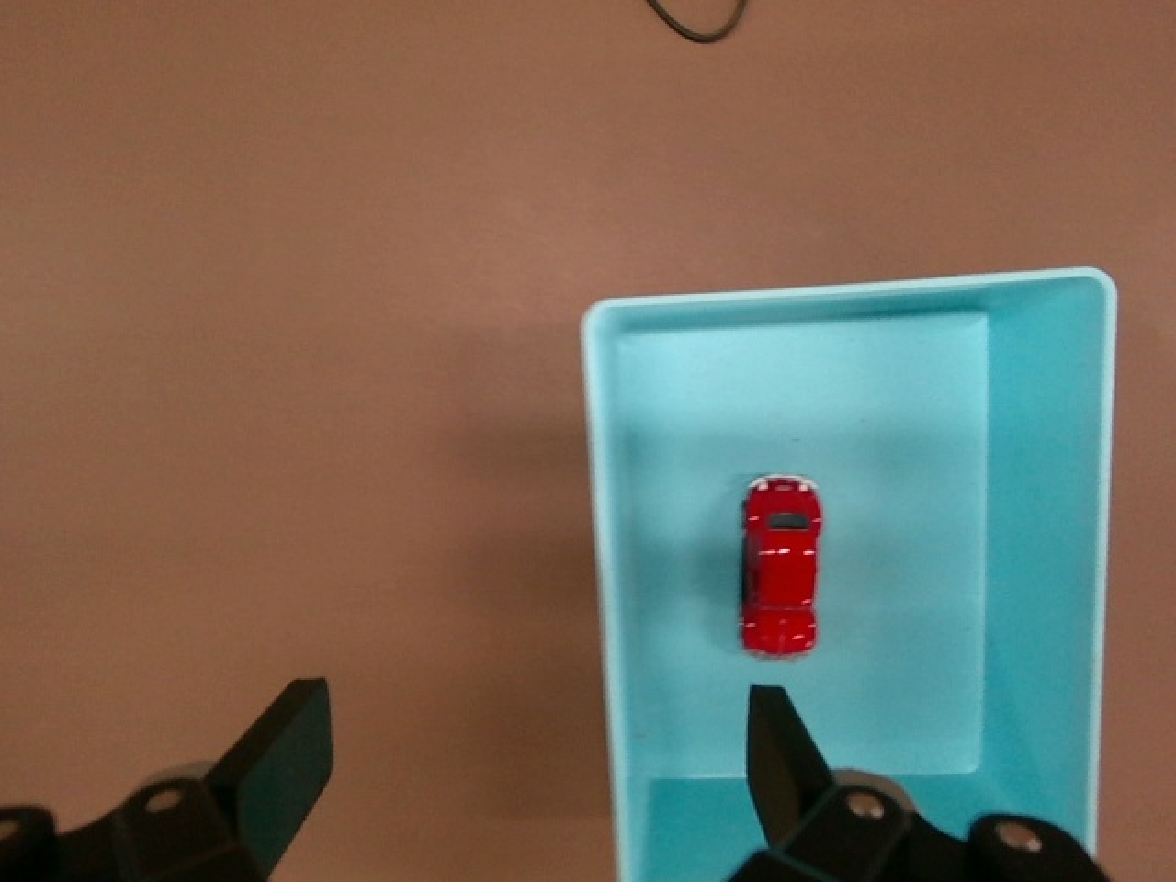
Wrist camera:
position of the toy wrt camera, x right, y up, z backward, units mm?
(106, -69, -403)

